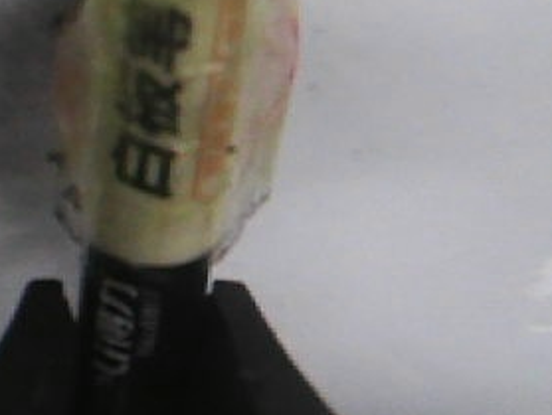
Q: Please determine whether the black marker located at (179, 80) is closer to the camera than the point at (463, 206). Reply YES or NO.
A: YES
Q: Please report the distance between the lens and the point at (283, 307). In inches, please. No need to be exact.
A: around 6 inches
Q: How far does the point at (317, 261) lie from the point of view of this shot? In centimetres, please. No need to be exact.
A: around 16 centimetres
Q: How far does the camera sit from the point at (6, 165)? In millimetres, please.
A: around 138 millimetres
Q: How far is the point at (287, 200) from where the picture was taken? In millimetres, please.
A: around 149 millimetres
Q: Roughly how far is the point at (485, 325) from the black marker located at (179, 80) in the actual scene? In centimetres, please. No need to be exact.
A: around 10 centimetres
